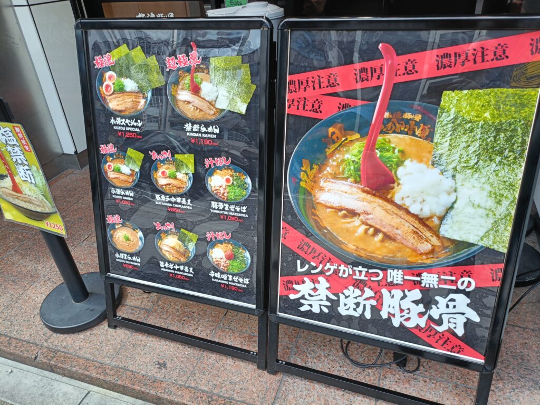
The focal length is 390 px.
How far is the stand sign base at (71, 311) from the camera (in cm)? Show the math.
Edges: (40, 308), (106, 308)
Physical size ≈ 27.3 cm
Size in the image = 106 − 40 = 66 px
Distance = focal length × physical size ÷ size in the image = 390 × 27.3 ÷ 66 = 161.3 cm
